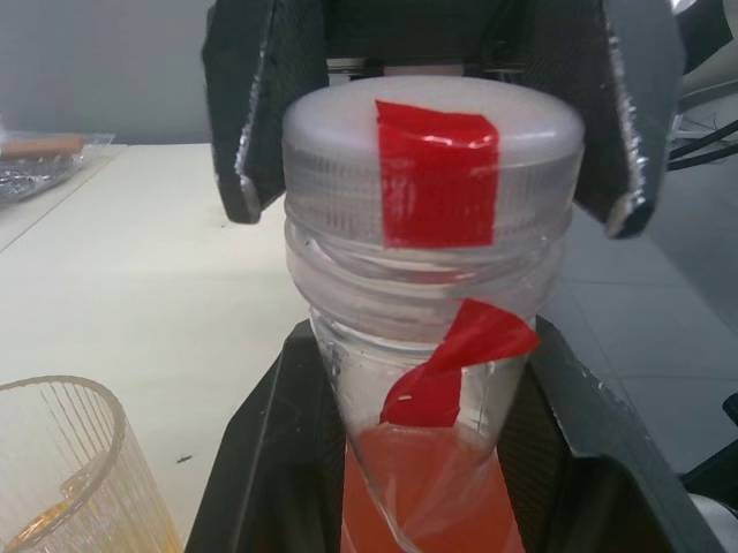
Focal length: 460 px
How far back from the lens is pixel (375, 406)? approximately 6.5 cm
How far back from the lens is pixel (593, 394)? approximately 6.1 cm
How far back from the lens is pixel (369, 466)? approximately 7.2 cm
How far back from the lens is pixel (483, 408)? approximately 6.6 cm
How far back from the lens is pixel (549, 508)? approximately 6.1 cm
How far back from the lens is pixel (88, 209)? approximately 46.6 cm
